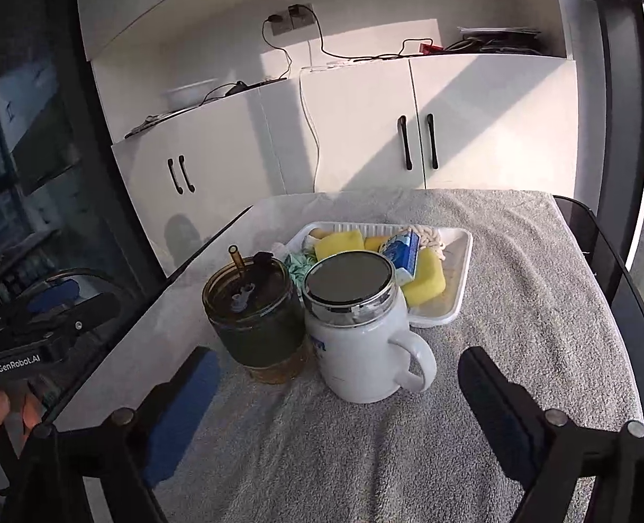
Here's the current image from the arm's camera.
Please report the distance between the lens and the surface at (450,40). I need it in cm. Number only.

82.2

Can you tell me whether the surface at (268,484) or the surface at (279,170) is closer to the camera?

surface at (268,484)

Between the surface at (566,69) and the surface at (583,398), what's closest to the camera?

surface at (583,398)

